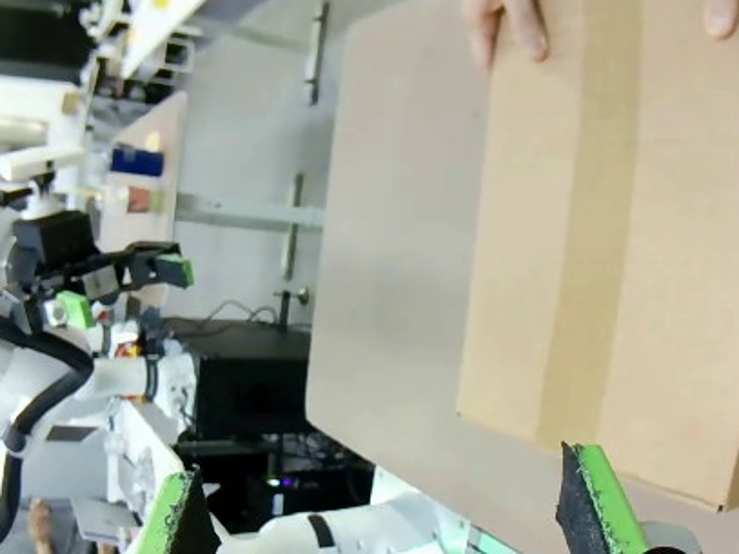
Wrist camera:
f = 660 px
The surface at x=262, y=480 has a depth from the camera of 7.1 feet.
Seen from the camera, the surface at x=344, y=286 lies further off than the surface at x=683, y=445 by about 1.8 feet.
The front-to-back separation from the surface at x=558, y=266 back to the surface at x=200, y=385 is 4.2 feet.
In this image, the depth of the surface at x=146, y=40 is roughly 7.3 feet.
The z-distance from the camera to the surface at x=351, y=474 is 6.9 feet.
